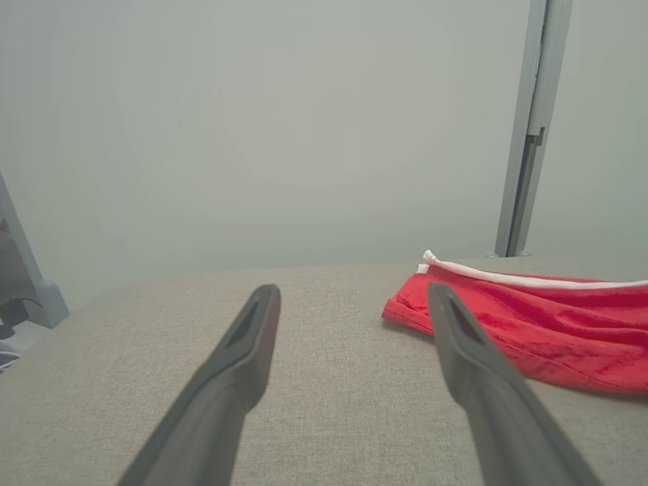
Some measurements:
Q: Is the distance from the camera to the garment @ (x=602, y=327) smaller than the distance from the camera to the point at (x=38, y=368)?
(a) No
(b) Yes
A: (b) Yes
Q: Find the distance between the point at (x=98, y=209) and the camera.
(a) 123 centimetres
(b) 78 centimetres
A: (b) 78 centimetres
Q: Okay, how far behind the point at (x=55, y=342) does the point at (x=233, y=116) sit?
(a) 42 centimetres
(b) 30 centimetres
A: (b) 30 centimetres
Q: Which is farther out, the point at (x=348, y=291) or the point at (x=249, y=2)?
(a) the point at (x=249, y=2)
(b) the point at (x=348, y=291)
A: (a) the point at (x=249, y=2)
Q: camera to the point at (x=385, y=95) distance pls
(a) 39 centimetres
(b) 69 centimetres
(c) 21 centimetres
(d) 125 centimetres
A: (b) 69 centimetres
Q: How far is the garment @ (x=602, y=327) away from the point at (x=233, y=116)?
(a) 137 centimetres
(b) 599 centimetres
(c) 66 centimetres
(d) 286 centimetres
A: (c) 66 centimetres
